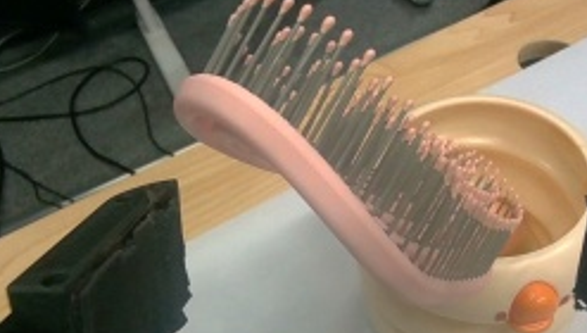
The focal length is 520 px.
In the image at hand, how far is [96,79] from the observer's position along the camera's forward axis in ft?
5.119

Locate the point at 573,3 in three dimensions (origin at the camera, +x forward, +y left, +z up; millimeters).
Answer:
(440, -246, 143)

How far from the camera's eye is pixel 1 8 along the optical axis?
5.176 ft

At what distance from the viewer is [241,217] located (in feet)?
1.064

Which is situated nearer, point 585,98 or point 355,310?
point 355,310

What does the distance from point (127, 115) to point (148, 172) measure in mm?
1098

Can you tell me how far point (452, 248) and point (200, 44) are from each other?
156.1 cm

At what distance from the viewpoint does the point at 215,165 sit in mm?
384

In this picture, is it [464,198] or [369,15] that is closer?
[464,198]

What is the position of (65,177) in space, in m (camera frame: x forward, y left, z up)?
(1.311, 0.555, -0.028)

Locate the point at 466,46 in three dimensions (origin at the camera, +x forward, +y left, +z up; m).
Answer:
(0.426, -0.145, 0.100)

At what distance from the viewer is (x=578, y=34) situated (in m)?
0.412

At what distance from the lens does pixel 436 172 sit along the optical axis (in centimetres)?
11.6

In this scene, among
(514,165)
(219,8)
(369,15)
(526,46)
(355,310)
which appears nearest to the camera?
(514,165)

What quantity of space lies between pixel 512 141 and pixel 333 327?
5.05 inches

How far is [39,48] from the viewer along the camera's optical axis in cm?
171.4

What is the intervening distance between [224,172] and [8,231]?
40.95 inches

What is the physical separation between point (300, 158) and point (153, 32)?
1.594 meters

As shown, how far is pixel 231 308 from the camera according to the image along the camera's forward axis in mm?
283

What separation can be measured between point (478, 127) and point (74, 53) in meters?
1.665

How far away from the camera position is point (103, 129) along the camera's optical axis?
1407 mm

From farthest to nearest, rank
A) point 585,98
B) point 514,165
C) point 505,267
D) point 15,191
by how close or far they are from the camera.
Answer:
1. point 15,191
2. point 585,98
3. point 514,165
4. point 505,267

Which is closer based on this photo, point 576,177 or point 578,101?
point 576,177
